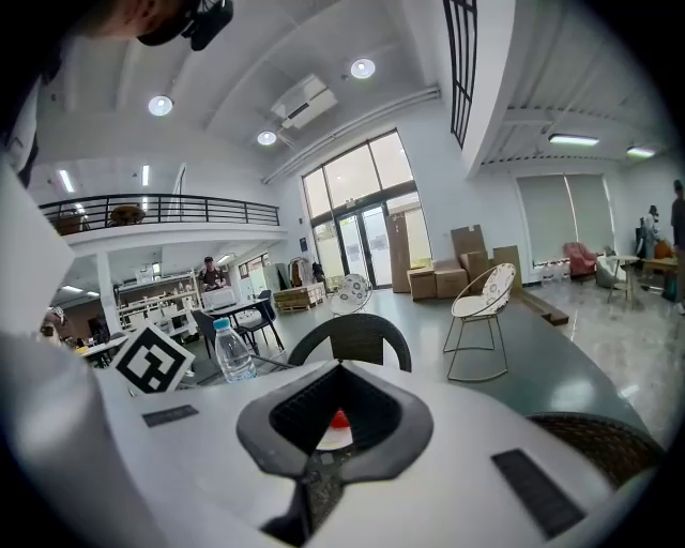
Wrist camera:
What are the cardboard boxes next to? The cardboard boxes are next to the tall glass doors.
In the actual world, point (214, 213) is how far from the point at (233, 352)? Roughly 4.90 m.
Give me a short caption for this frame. A fisheye wrist-camera view of a bright, high-ceilinged room with chairs, cardboard boxes and a white table in front.
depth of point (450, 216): About 3.00 m from the camera.
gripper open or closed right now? Looks closed, tips together around a gap
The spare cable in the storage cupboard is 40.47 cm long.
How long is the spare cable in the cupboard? The spare cable is 40.47 cm long.
